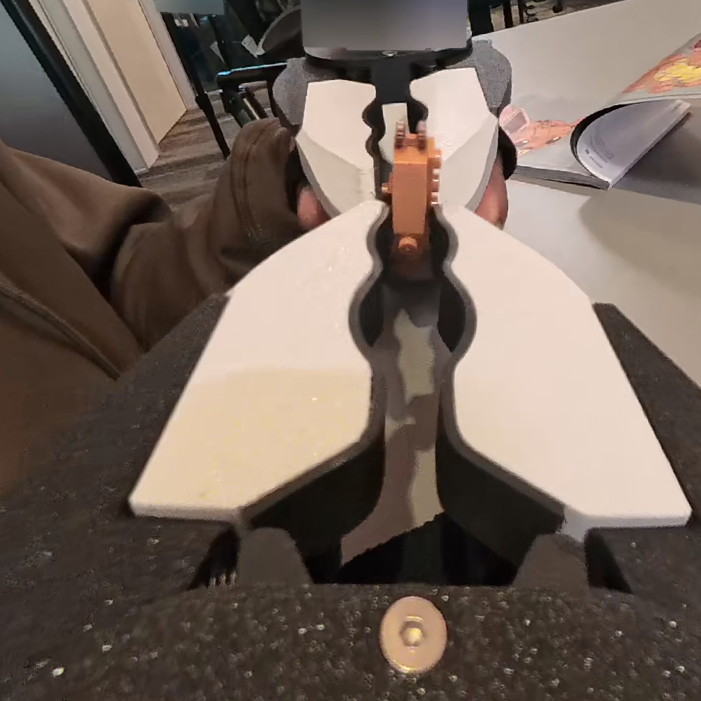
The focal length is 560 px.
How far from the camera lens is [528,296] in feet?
0.31

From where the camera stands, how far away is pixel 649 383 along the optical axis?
7.9 cm

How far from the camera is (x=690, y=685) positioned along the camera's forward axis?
0.05 m

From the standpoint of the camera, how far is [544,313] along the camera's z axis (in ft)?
0.30

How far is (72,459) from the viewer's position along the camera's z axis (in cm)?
7.6

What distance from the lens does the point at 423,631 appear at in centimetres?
5.8

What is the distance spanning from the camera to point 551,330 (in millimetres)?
87

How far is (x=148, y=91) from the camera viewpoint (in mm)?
3527
